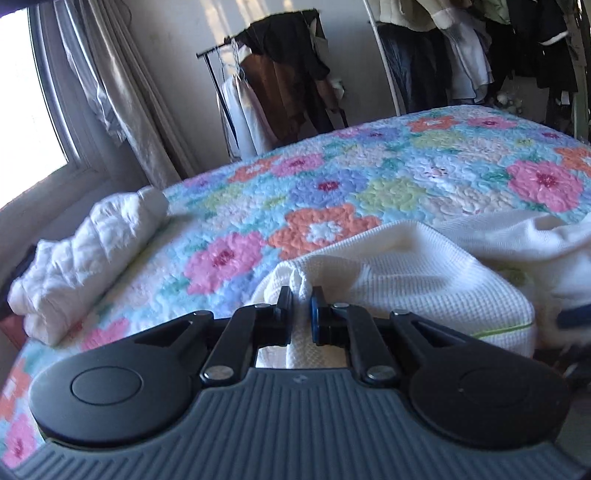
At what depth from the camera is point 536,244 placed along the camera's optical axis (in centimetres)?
19.2

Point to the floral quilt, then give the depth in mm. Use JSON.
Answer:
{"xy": [332, 192], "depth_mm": 525}

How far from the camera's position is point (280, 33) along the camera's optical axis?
94.6 centimetres

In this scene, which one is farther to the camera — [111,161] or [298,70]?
[111,161]

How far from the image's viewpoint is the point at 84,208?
104.0 cm

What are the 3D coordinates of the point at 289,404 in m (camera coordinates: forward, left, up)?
(0.052, 0.001, -0.035)

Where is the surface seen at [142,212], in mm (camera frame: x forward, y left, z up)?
(607, 375, 65)

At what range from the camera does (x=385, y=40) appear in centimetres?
98.5

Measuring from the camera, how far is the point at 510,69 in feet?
3.144

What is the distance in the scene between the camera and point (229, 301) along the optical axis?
361 mm

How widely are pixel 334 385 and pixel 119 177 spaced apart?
1.617 meters

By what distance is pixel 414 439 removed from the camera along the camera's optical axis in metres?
0.040

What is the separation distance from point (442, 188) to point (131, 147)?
1396mm

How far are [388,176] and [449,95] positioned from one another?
99.7 cm

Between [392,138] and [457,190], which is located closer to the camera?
[457,190]

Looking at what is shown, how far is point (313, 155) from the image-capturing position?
74.8 cm

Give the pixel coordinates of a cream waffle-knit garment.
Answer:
[407, 273]

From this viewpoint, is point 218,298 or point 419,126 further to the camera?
point 419,126

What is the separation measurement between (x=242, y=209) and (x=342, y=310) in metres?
0.537

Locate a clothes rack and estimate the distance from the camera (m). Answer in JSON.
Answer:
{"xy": [280, 92], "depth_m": 1.103}
